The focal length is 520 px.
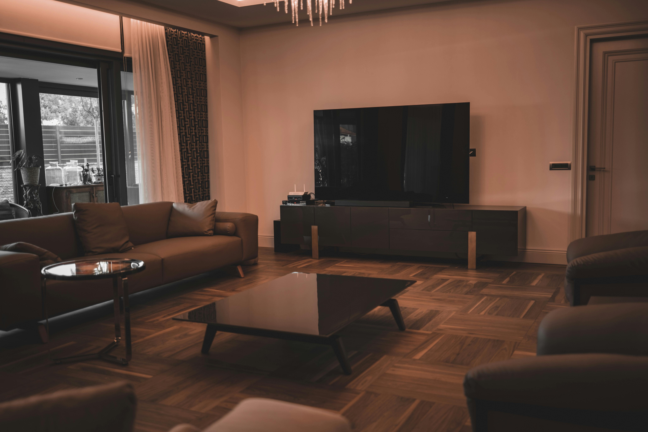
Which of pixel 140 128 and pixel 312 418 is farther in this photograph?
pixel 140 128

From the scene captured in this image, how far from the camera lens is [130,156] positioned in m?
5.36

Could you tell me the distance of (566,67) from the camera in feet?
15.8

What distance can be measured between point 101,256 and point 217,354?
150 cm

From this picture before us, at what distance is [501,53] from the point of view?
5047mm

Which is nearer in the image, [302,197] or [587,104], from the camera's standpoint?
[587,104]

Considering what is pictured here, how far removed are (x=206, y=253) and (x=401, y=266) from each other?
6.43 feet

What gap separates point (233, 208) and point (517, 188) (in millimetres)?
3240

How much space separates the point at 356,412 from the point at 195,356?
1.07 meters

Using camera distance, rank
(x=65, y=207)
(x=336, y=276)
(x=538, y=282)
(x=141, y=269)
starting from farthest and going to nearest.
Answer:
(x=65, y=207) → (x=538, y=282) → (x=336, y=276) → (x=141, y=269)

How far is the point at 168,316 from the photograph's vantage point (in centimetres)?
355

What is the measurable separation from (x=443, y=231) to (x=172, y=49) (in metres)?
3.48

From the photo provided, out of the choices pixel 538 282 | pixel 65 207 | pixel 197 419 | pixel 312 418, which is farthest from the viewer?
pixel 65 207

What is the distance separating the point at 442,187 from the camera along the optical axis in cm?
518

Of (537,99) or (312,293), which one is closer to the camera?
(312,293)

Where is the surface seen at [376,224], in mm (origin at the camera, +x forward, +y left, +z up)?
(5320, -542, -83)

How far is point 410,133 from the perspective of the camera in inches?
207

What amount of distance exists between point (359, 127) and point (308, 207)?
103 centimetres

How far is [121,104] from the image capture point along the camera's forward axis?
5289mm

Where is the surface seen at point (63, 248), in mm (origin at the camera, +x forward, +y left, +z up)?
(3777, 1902, -238)

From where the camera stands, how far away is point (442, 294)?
13.2ft

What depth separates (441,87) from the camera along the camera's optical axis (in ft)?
17.5

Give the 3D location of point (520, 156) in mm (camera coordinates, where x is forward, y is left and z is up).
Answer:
(5047, -1918, 580)
